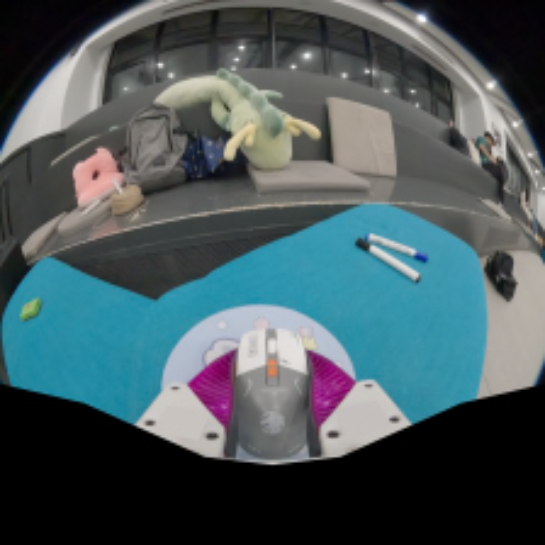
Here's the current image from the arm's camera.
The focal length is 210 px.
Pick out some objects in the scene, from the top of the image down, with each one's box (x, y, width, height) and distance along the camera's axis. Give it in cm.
green dragon plush toy: [156, 68, 165, 102], 67.4 cm
gray seat cushion: [326, 97, 71, 81], 97.3 cm
gray backpack: [122, 105, 65, 87], 71.1 cm
dark blue bag: [180, 131, 68, 49], 80.7 cm
gray seat cushion: [248, 161, 122, 34], 74.8 cm
whiteboard marker: [355, 238, 66, 44], 38.4 cm

